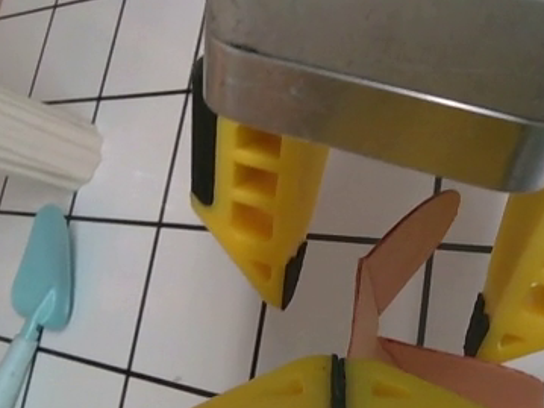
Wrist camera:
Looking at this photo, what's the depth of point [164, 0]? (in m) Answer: 0.49 metres
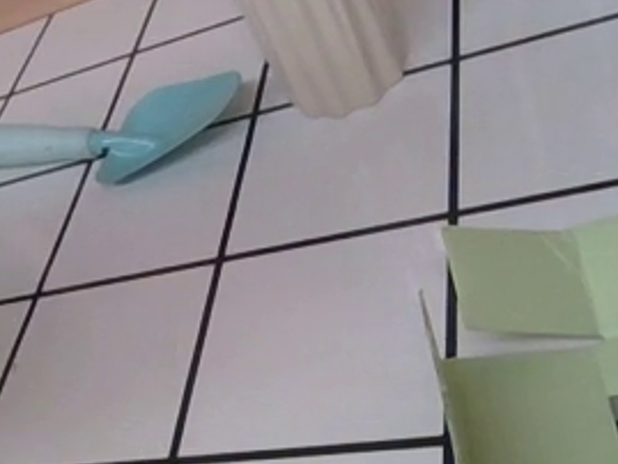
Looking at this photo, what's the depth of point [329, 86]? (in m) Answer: 0.42 metres
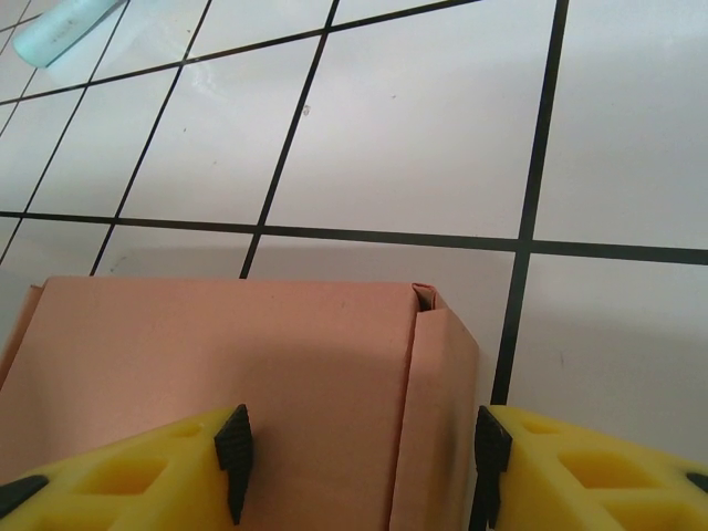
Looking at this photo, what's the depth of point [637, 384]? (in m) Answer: 0.10 metres
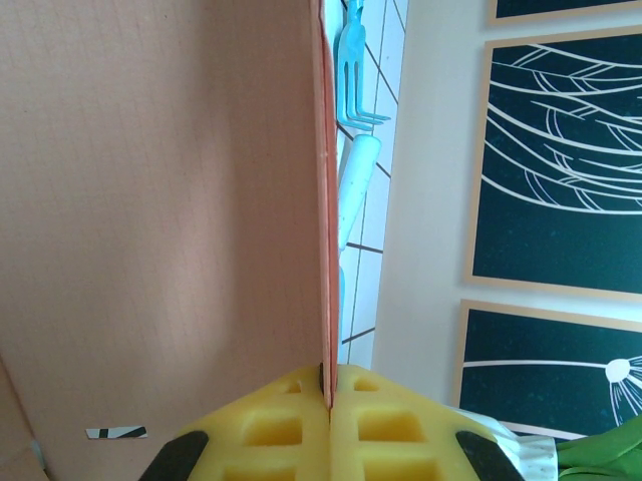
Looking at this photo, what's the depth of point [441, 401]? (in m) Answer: 0.52 metres
